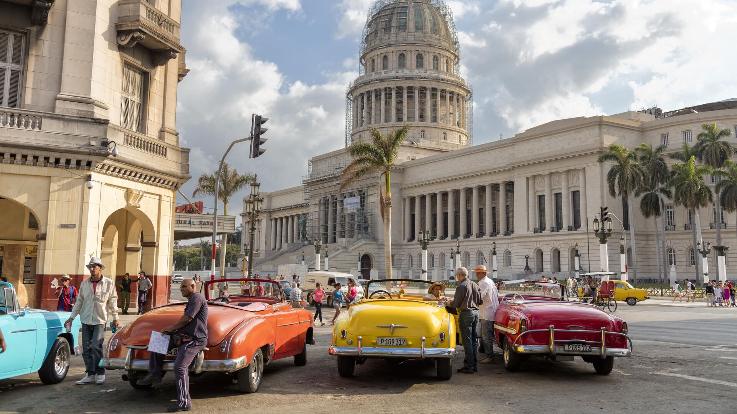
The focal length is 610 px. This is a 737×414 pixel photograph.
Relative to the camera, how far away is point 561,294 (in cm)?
1275

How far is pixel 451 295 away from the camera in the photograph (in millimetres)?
41688

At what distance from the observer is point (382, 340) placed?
30.2 feet

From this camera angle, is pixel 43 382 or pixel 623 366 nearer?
pixel 43 382

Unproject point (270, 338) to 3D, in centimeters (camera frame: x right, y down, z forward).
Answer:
(-152, 205, 945)

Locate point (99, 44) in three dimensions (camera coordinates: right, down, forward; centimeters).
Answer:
(-827, -502, 1875)

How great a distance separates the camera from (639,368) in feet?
36.3

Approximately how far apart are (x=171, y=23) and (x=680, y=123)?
53980 mm

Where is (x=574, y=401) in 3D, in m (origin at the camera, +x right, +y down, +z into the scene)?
(2.79, 2.63, 8.25)

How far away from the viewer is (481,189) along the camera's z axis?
7525 centimetres

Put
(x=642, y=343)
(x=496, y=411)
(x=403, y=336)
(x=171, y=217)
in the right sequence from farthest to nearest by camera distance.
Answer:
(x=171, y=217) > (x=642, y=343) > (x=403, y=336) > (x=496, y=411)

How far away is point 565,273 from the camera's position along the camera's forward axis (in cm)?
5931

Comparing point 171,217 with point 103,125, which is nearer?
point 103,125

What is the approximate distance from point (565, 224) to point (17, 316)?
191 feet

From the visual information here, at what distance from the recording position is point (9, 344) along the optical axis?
8.02 metres

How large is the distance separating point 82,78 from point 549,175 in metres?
53.1

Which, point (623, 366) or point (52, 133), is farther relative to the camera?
point (52, 133)

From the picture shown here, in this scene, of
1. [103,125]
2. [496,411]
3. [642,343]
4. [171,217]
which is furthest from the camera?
[171,217]

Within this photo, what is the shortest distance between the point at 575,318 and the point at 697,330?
11499 millimetres

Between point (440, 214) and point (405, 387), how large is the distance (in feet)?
234

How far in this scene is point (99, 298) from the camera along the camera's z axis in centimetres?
928

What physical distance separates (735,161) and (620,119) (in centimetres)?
1091

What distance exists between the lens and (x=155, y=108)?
2181cm
